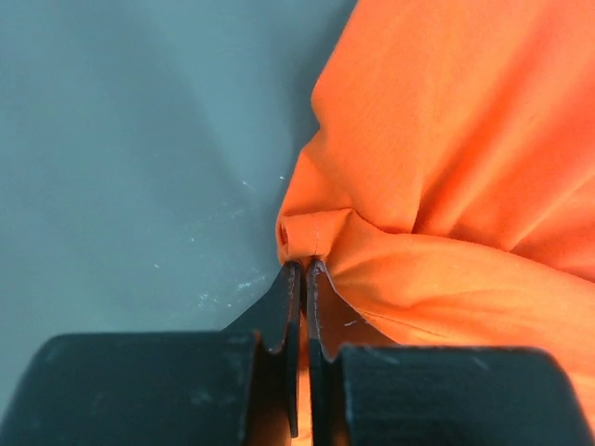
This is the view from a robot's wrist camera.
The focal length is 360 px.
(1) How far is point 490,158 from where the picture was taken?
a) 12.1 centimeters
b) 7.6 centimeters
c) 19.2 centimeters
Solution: a
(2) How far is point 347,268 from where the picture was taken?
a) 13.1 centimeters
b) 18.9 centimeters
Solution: a
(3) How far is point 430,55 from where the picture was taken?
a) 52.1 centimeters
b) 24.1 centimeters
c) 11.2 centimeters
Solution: c
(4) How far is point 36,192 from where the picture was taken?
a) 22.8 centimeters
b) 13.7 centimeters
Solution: b
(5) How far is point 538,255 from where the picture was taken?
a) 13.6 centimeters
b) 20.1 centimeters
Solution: a
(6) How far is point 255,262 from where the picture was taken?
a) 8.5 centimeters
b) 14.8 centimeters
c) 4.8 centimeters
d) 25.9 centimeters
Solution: b
